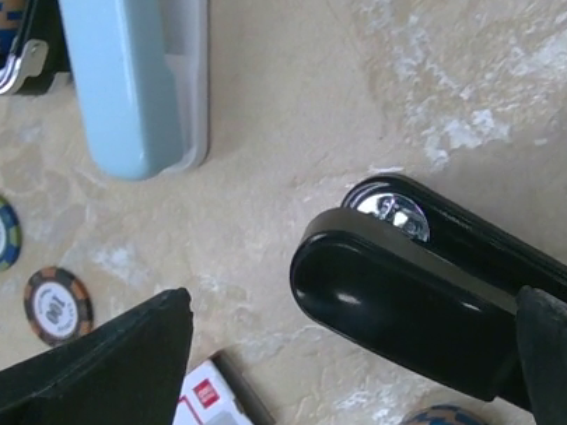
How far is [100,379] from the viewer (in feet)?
0.326

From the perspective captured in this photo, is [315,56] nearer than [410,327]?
No

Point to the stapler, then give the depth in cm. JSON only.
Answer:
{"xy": [409, 284], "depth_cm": 14.7}

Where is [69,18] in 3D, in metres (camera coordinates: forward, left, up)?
(0.208, 0.069, 0.063)

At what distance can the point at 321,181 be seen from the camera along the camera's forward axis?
226 millimetres

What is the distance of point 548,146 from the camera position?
0.616ft

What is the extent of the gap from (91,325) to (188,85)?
0.125 m

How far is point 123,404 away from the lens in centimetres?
10.9

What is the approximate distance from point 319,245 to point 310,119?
8.6 cm

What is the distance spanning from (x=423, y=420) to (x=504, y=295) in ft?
0.249

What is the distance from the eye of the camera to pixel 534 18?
18.5 centimetres

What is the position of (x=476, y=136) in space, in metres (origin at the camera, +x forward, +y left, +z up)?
(0.198, -0.065, 0.026)

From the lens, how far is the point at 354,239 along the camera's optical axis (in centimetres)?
14.9

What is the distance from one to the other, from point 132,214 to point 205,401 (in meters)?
0.085

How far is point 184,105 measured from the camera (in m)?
0.232

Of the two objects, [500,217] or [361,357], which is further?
[361,357]

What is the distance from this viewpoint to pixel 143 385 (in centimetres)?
11.8

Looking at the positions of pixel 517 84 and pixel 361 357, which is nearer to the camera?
pixel 517 84
